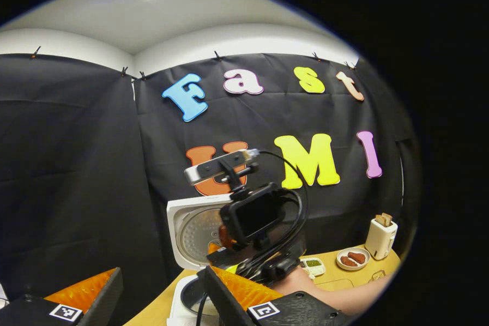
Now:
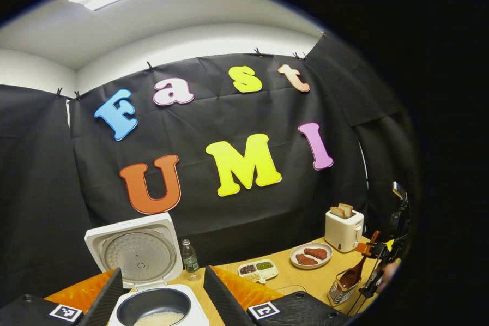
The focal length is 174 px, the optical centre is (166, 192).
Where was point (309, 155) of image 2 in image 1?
[364, 162]
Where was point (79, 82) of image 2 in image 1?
[138, 65]
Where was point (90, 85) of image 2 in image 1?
[154, 68]
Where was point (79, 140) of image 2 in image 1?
[146, 117]
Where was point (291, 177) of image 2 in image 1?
[347, 181]
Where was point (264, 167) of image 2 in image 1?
[325, 167]
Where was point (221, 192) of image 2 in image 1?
[285, 185]
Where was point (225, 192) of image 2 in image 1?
[289, 185]
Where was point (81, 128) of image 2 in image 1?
[147, 106]
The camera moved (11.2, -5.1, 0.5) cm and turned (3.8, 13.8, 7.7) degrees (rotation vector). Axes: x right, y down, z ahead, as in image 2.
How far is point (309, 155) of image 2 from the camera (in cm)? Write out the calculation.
In image 1: (364, 162)
Lens distortion: too large to triangulate
Depth by eye ~ 65.5 cm
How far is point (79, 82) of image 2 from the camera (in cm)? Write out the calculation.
In image 1: (138, 65)
Lens distortion: too large to triangulate
Depth by eye ~ 105.0 cm
